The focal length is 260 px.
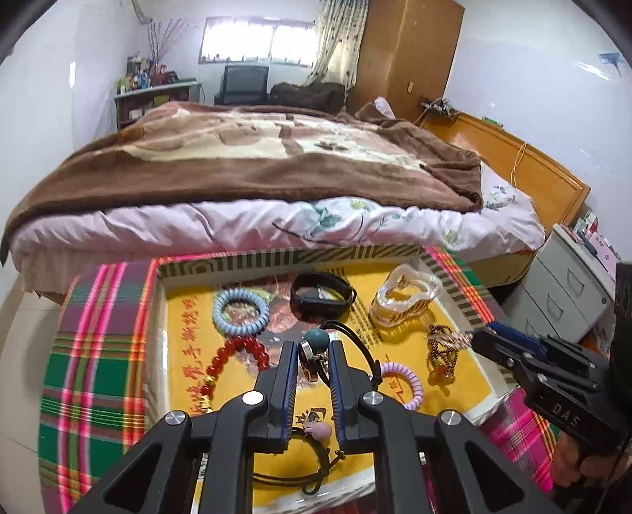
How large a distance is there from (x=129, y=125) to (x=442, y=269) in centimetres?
245.9

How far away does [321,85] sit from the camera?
2028mm

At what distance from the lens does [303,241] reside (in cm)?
48.4

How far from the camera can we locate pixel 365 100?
1.934 m

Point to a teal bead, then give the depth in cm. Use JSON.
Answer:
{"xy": [316, 339], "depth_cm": 12.0}

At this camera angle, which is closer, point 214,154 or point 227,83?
point 214,154

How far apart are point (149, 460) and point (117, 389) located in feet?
0.557

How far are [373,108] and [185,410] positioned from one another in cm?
199.8

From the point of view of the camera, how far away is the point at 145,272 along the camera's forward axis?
9.80 inches

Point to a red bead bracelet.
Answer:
(234, 356)

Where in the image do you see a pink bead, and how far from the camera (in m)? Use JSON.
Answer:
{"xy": [322, 432], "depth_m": 0.147}

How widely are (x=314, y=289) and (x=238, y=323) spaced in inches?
3.57

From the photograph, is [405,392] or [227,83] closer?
[405,392]

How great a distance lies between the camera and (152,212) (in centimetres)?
40.9

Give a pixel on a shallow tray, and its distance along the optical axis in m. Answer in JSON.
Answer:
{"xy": [458, 315], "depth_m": 0.266}

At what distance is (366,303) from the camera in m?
0.269

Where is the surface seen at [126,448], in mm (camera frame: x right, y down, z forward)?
(-143, 138, 109)

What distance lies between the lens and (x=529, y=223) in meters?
0.798

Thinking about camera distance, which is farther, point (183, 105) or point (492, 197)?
point (183, 105)

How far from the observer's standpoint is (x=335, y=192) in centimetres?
58.5

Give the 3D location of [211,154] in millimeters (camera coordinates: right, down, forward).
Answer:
(-301, -303, 658)

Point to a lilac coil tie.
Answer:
(405,383)

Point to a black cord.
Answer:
(359,340)
